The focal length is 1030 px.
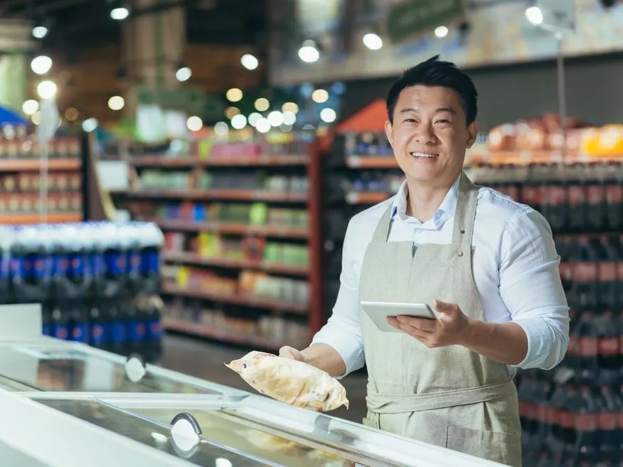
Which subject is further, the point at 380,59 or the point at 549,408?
the point at 380,59

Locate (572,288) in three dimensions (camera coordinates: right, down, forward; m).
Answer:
(1.35, 0.29, 5.38)

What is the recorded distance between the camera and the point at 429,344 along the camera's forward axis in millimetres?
2165

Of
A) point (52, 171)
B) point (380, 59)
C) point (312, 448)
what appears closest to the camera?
point (312, 448)

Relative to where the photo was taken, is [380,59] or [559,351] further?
[380,59]

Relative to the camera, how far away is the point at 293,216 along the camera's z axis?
10117 millimetres

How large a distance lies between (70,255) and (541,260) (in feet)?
16.0

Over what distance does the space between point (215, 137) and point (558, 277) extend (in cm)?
970

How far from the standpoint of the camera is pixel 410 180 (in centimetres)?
269

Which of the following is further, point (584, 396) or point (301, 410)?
point (584, 396)

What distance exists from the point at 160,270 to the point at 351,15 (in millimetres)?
9291

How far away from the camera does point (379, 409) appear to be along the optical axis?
8.72 ft

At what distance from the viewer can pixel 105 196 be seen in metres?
10.5

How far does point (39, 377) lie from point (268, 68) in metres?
15.7

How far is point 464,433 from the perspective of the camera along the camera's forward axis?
2.53 meters

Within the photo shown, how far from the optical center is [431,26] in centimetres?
1328

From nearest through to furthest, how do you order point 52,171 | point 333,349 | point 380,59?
point 333,349 < point 52,171 < point 380,59

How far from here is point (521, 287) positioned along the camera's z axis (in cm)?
246

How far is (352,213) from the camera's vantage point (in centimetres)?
914

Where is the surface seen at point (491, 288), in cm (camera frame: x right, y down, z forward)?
(44, 14, 254)

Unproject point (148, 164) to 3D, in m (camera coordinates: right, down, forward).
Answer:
(-2.01, -0.85, 12.78)

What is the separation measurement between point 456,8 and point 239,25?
8.15m

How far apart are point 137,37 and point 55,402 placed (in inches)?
711
